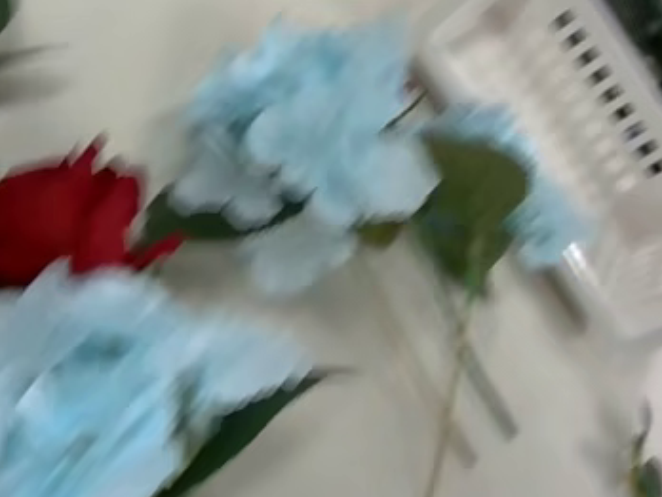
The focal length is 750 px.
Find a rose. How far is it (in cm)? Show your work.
Pixel: (18, 229)
Endpoints: (38, 166), (76, 273)
Size in the image = √((76 − 38)² + (273 − 166)²) = 114 px
Actual size ≈ 4.7 cm
Depth = focal length × actual size ÷ size in the image = 750 × 4.7 ÷ 114 = 30.9 cm
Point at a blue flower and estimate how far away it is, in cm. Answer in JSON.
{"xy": [61, 406], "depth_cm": 23.3}
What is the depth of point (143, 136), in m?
0.42
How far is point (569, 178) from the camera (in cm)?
81.9
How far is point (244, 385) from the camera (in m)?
0.27
